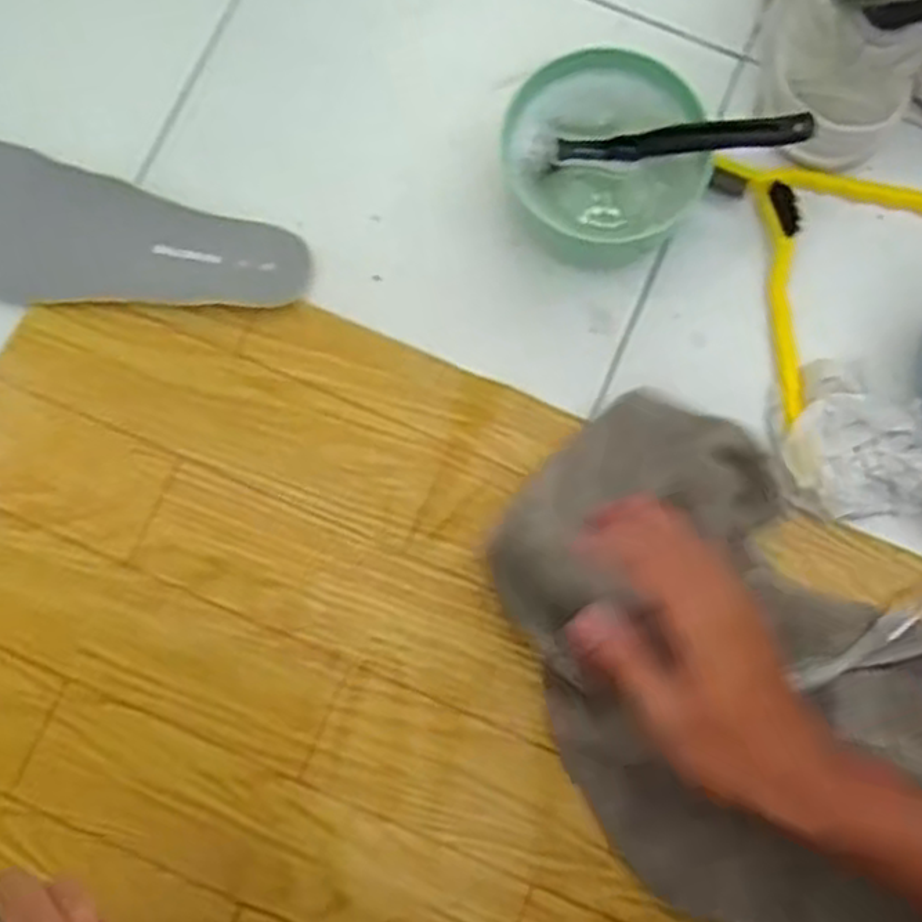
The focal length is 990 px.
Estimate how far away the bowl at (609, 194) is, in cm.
55.0
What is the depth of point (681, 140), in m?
0.521
